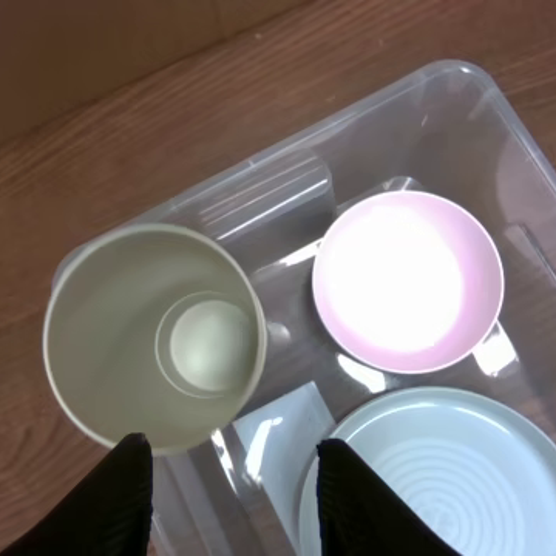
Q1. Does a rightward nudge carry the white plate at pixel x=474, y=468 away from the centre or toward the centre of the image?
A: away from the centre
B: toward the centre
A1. A: away from the centre

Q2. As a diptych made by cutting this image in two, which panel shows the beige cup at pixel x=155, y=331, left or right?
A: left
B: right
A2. A: left

